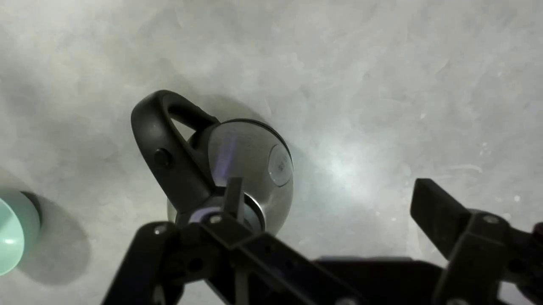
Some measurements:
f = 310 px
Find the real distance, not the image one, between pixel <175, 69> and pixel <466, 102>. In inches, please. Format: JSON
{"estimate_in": 17.3}

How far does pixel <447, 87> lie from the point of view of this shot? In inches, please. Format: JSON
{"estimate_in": 18.2}

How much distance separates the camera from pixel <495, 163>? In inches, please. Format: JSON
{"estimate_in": 19.2}

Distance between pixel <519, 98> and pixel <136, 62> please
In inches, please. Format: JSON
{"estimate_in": 22.7}

